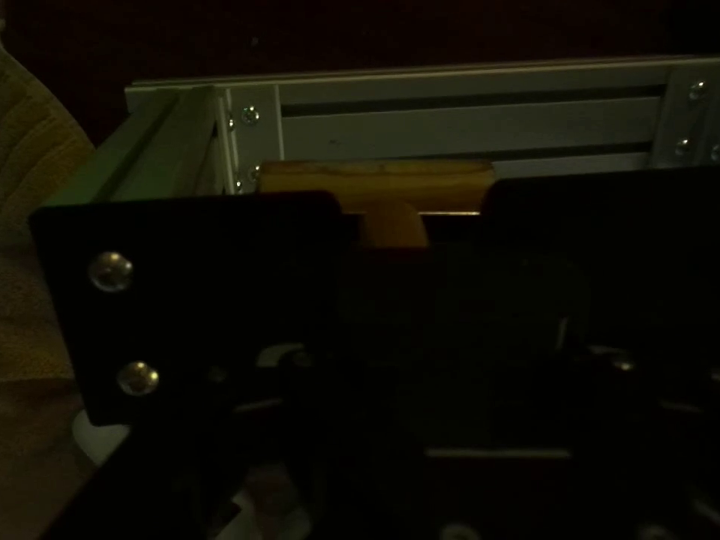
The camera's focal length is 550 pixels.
Query: From where this photo was taken, how far away is the spot at (121, 170)? Answer in a sentence.
Result: In camera coordinates, the spot at (121, 170) has a depth of 0.194 m.
Query: Find the depth of the spot at (662, 28). Answer in a sentence.
Result: The camera is separated from the spot at (662, 28) by 0.431 m.
Query: Depth to the spot at (320, 80), please. Answer in a sentence.
Result: Looking through the camera, the spot at (320, 80) is about 0.367 m away.
Query: Depth of the spot at (450, 89) from the viewer? Answer in a sentence.
Result: From the lens, the spot at (450, 89) is about 0.382 m away.
Query: In terms of distance to the camera, which is greater: the spot at (579, 34) or the spot at (135, 392)? Answer in a sentence.
Result: Comparing the spot at (135, 392) and the spot at (579, 34), the more distant object is the spot at (579, 34).
Query: How much distance separates the camera from the spot at (538, 109)? Answer in a sentence.
Result: From the lens, the spot at (538, 109) is about 0.400 m away.
Query: Estimate the distance that separates the spot at (662, 28) and the spot at (450, 89). Answer in a sentence.
Result: The spot at (662, 28) and the spot at (450, 89) sit about 0.181 m from each other.
Query: Could you tell me how far apart the spot at (135, 392) and the spot at (579, 34) really are? Answer in a sentence.
Result: The vector from the spot at (135, 392) to the spot at (579, 34) has a length of 0.402 m.
